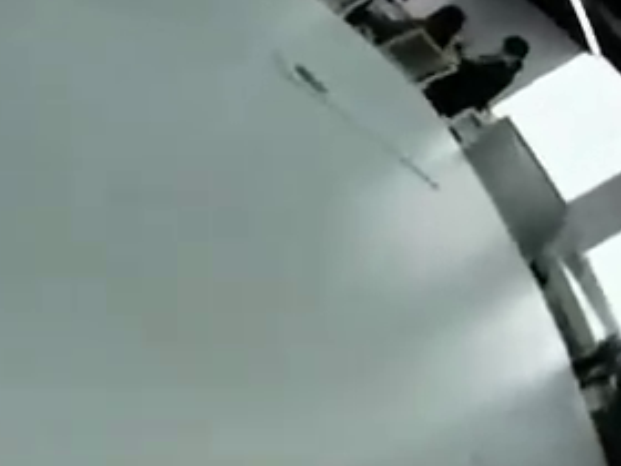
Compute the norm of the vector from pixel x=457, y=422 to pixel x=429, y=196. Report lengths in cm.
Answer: 32.7 centimetres
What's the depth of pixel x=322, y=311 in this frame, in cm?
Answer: Its depth is about 23.6 centimetres.
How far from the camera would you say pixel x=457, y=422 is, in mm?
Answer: I'd say 279 millimetres.
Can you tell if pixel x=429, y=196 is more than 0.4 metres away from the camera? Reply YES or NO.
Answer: YES
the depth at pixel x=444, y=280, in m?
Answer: About 0.416 metres.
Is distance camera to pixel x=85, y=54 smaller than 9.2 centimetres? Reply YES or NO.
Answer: NO
